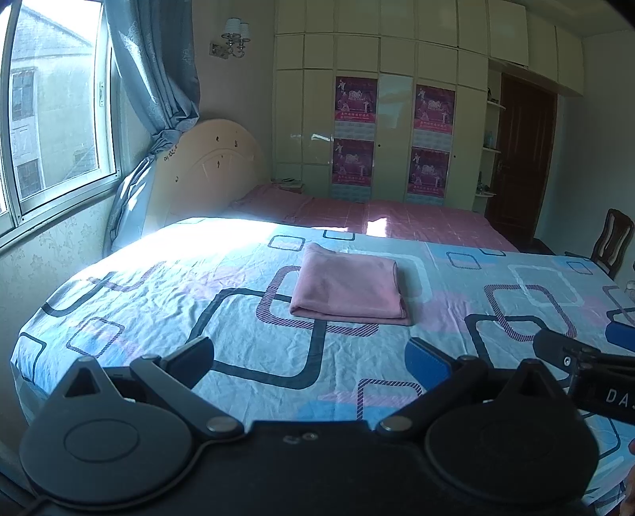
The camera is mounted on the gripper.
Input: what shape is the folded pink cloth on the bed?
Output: it's roughly rectangular.
Input: Length of the straight line joining the point at (309, 102) and the patterned bedsheet at pixel (167, 278)? Round it. Reply in plain English.
Output: 2.4 m
Input: Distance, the point at (282, 216) to the point at (358, 196)? Round it. Reply in plain English.
Output: It comes to 1.2 m.
Input: At what distance from the camera does the patterned bedsheet at pixel (167, 278) appear? Round it. Reply in plain English.
Output: Depth: 0.7 m.
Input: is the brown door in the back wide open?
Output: no, the door looks closed.
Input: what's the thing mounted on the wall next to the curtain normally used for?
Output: it's a wall lamp, used for lighting the room.
Input: I'm wondering how far the point at (542, 117) is from the point at (333, 181). Round it. Reply in plain English.
Output: approx 2.7 m
